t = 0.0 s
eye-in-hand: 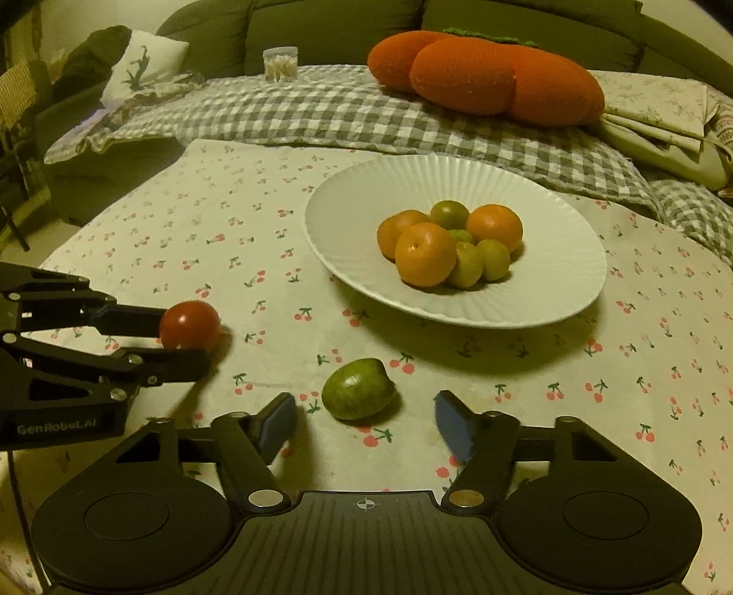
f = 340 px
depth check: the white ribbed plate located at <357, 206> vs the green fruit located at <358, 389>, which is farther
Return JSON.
{"result": "white ribbed plate"}
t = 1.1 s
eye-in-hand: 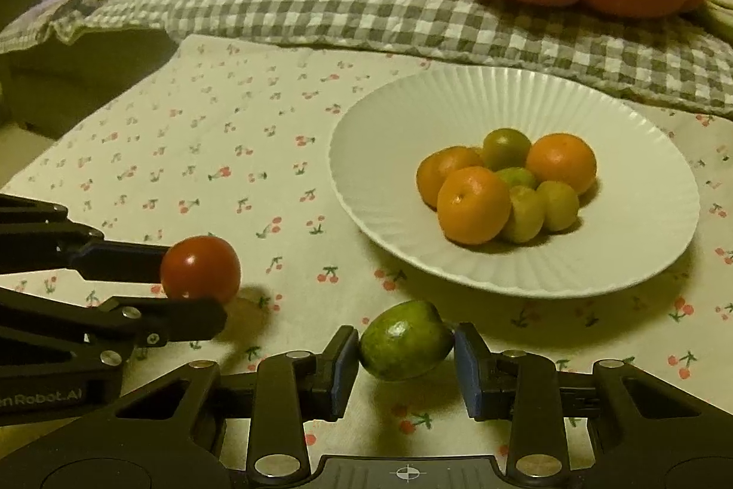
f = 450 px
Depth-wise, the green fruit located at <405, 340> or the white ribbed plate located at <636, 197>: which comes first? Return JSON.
{"result": "green fruit"}
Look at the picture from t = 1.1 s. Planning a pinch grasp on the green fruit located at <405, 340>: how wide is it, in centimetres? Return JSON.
{"result_cm": 2.8}
